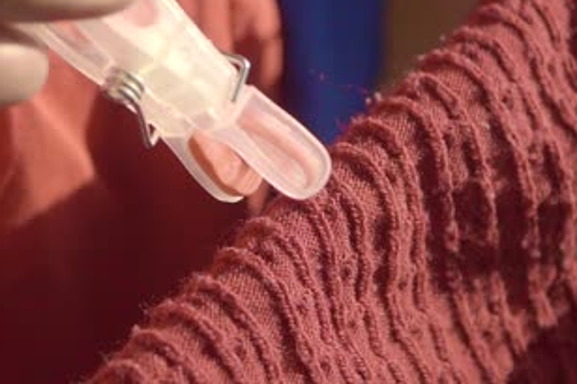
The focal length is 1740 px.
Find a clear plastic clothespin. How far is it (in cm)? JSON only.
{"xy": [188, 92], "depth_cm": 26.2}
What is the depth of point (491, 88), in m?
0.306
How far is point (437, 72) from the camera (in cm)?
30.6
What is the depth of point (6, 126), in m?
0.309
